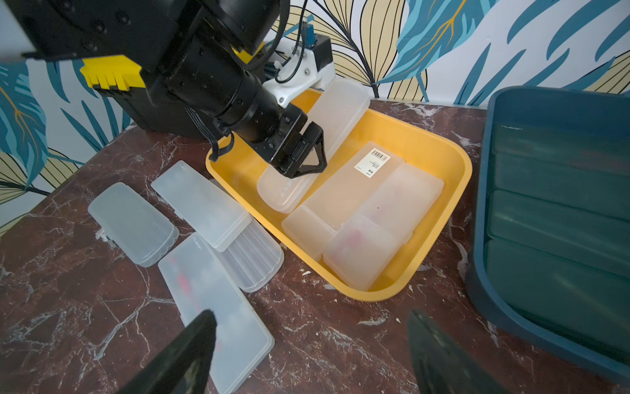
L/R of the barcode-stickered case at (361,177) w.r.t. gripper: right
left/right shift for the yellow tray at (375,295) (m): 0.062 to the right
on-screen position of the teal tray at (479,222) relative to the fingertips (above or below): above
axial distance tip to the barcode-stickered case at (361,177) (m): 0.261
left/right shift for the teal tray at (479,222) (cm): 18.1 to the right
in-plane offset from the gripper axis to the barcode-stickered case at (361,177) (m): 0.079 to the right, then 0.046 down
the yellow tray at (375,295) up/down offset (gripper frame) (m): 0.089 down
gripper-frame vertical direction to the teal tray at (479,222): down
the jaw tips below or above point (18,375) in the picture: above
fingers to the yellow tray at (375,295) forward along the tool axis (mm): 88
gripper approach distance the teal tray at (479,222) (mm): 138
